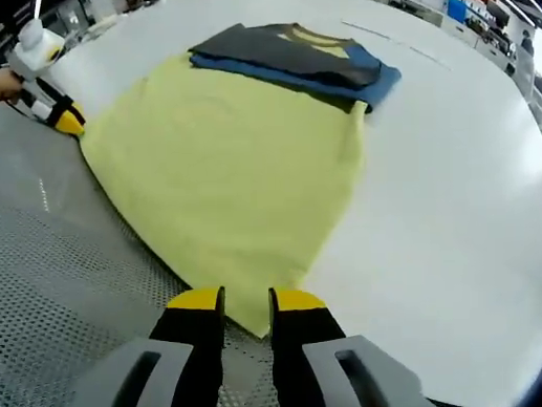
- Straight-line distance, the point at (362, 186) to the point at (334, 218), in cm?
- 4.2 centimetres
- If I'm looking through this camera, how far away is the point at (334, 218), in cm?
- 16.5 centimetres
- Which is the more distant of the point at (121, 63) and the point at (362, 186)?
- The point at (121, 63)
